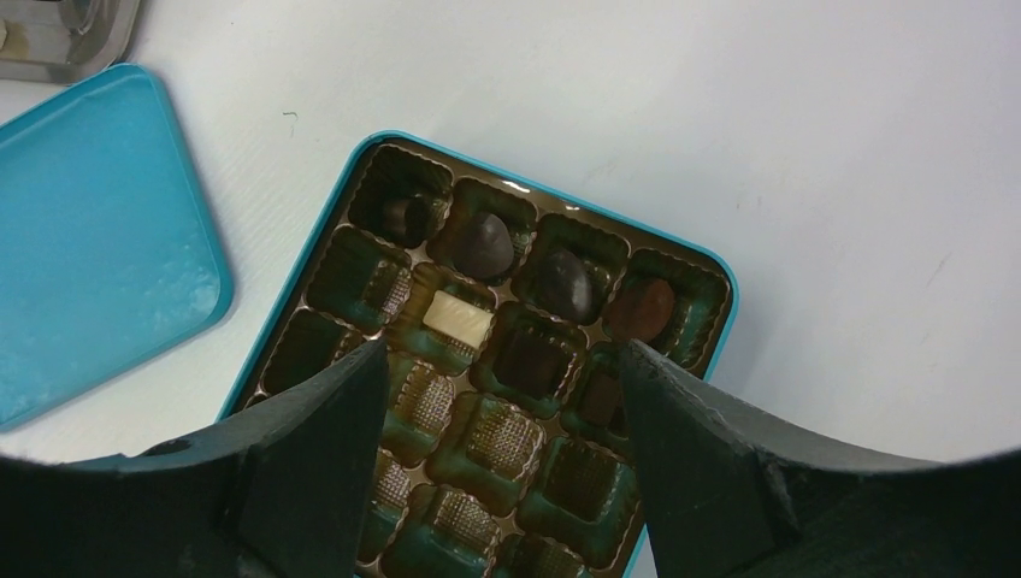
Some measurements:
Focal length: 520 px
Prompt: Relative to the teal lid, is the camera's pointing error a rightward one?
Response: Yes

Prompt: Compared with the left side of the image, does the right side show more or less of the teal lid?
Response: Less

